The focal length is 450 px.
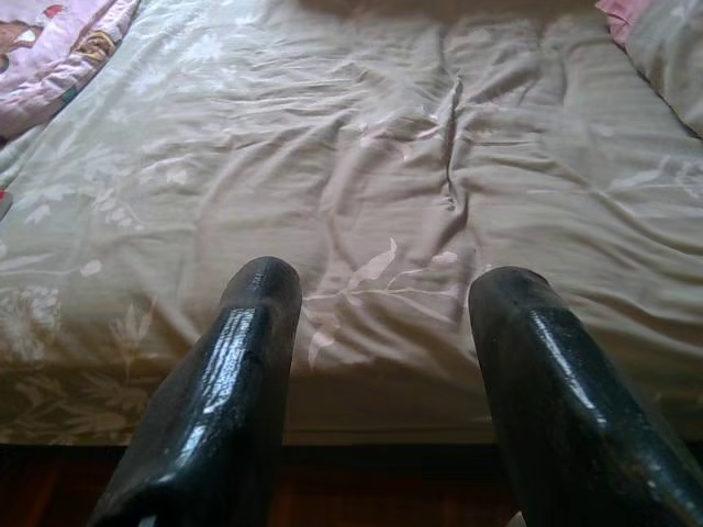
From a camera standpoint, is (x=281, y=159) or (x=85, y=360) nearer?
(x=85, y=360)

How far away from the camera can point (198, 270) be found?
1.471 feet

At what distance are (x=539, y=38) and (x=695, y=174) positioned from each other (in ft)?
1.054

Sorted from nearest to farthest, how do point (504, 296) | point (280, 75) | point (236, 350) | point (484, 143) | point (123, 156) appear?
point (236, 350)
point (504, 296)
point (484, 143)
point (123, 156)
point (280, 75)

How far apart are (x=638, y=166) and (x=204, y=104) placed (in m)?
0.553

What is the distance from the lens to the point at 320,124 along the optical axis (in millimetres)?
557

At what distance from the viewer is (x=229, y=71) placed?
67.3cm

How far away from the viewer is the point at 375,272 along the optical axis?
414mm

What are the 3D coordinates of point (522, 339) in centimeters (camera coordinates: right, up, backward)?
(2.8, -1.3, -7.4)

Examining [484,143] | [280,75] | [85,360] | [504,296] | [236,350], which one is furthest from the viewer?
[280,75]

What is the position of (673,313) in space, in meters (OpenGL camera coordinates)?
(0.262, -0.042, -0.355)

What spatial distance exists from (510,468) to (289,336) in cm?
4.9

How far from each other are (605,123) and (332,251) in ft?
1.141

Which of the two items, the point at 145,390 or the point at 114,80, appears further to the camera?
the point at 114,80

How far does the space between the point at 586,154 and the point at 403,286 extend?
10.04 inches

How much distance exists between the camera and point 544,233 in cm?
41.3

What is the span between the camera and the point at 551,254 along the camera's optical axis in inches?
15.68

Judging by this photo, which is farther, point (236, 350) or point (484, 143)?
point (484, 143)

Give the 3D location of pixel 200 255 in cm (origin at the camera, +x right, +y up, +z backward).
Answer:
(-16.1, 0.8, -45.9)

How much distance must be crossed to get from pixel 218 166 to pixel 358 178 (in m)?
0.180

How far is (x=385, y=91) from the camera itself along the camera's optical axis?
0.585 metres

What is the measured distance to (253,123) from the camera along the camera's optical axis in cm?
58.0

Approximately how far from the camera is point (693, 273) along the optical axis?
0.364 metres
